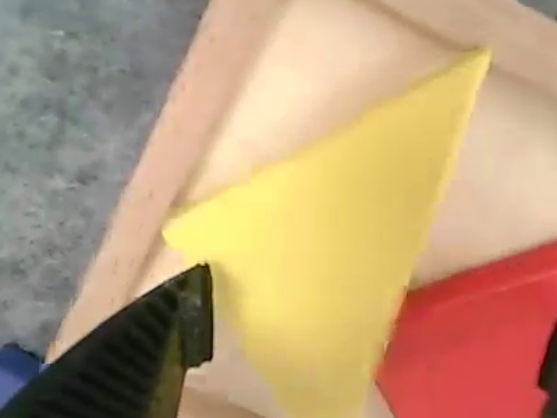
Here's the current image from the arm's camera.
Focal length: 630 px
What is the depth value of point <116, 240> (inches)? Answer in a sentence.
Looking through the camera, point <116, 240> is about 5.3 inches away.

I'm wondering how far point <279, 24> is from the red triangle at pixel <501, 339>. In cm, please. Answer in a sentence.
The distance of the red triangle at pixel <501, 339> from point <279, 24> is about 8.6 centimetres.

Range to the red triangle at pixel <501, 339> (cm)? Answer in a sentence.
The red triangle at pixel <501, 339> is at a depth of 14.7 centimetres.

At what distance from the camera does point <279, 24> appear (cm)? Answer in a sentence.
Point <279, 24> has a depth from the camera of 11.6 centimetres.

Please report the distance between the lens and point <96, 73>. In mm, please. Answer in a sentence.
The distance between the lens and point <96, 73> is 121 millimetres.

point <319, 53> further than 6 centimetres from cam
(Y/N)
Y

